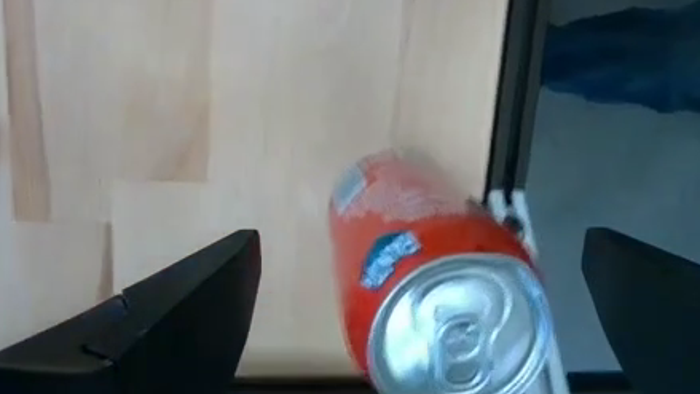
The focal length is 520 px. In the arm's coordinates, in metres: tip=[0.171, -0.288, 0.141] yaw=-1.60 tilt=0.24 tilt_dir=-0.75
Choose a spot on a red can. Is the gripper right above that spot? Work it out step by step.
Red can: pixel (445, 313)
Where the gripper would land: (353, 151)
Gap right in the image ≈ 0.014 m
Gap up in the image ≈ -0.031 m
Image right, in the arm's axes = (cos(yaw), sin(yaw)) = (cos(-1.60), sin(-1.60)) = (-0.029, -1.000)
Image up, in the arm's axes = (-sin(yaw), cos(yaw)) = (1.000, -0.029)
Move = gap right * image right + gap up * image up = 0.014 * (-0.029, -1.000) + (-0.031) * (1.000, -0.029) = (-0.031, -0.013) m
Goal = tip + move = (0.171, -0.288) + (-0.031, -0.013) = (0.140, -0.301) m
Length of the move = sqrt((-0.031)^2 + (-0.013)^2) = 0.034 m
Lined up (within 0.02 m)? 0.034 >= 0.02, so no
